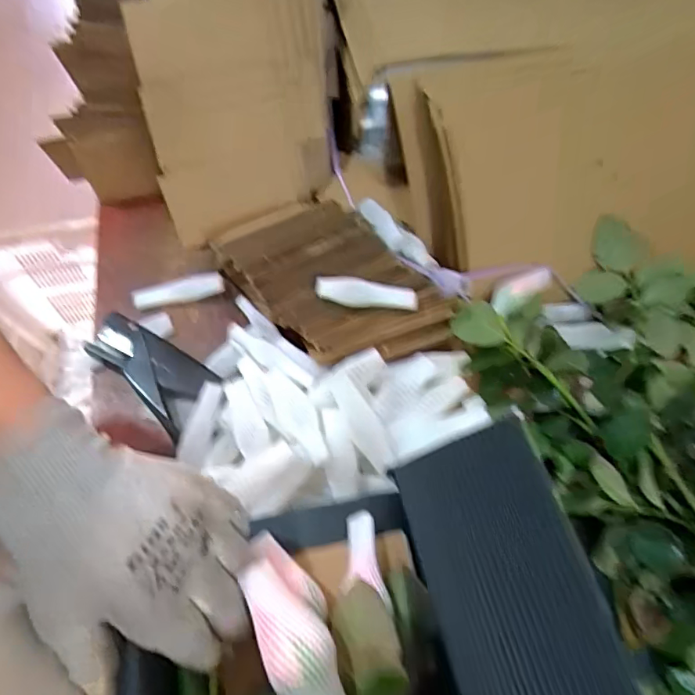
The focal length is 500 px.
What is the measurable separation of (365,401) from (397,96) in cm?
31.1

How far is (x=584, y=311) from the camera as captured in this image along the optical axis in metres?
0.533

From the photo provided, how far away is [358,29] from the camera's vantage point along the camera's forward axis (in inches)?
30.21

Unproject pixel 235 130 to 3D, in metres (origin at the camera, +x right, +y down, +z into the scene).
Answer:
(-0.125, -0.241, 0.555)

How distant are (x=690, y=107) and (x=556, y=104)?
270 millimetres

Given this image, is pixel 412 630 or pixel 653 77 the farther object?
pixel 653 77

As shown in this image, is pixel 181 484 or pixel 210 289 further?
pixel 210 289

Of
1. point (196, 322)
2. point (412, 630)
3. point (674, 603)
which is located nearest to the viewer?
point (412, 630)

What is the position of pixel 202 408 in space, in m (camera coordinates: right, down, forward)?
(-0.138, 0.058, 0.476)

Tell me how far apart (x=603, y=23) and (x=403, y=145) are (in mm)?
595

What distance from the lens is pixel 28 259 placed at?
1217 mm

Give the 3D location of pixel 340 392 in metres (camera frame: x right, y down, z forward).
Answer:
(-0.006, 0.039, 0.429)

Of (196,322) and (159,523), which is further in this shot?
(196,322)

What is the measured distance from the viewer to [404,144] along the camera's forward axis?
0.554 meters

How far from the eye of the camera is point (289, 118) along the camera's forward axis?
0.541 m

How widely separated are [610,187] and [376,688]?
4.109ft

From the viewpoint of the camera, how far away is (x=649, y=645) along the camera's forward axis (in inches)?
14.43

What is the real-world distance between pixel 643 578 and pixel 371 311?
0.312m

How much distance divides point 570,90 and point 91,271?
1196 mm

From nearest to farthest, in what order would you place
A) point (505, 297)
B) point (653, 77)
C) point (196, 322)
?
point (505, 297) → point (196, 322) → point (653, 77)

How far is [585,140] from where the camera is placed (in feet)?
3.690

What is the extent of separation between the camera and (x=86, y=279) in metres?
1.311

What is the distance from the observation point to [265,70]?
540 mm
